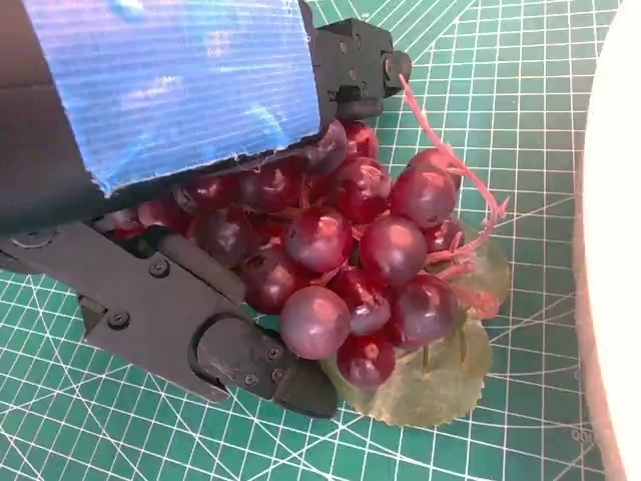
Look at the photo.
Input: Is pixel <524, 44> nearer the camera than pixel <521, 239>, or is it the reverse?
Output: Pixel <521, 239>
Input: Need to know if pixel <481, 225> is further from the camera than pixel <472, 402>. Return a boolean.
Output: True
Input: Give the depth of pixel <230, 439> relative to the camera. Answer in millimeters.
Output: 133mm
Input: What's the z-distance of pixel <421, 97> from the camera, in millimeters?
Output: 179mm
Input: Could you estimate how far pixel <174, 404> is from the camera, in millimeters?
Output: 143mm
